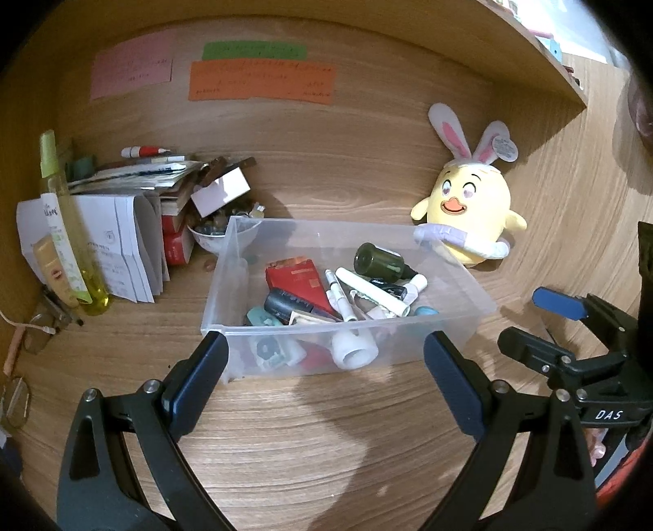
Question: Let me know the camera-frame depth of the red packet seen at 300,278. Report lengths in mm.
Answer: About 276 mm.

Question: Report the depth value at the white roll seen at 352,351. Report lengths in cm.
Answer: About 19.3 cm.

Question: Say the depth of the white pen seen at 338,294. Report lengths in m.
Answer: About 0.265 m.

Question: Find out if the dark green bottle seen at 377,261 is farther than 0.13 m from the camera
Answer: Yep.

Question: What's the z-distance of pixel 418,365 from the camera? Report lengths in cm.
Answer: About 23.0 cm.

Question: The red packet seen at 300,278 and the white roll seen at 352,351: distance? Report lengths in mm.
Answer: About 111 mm.

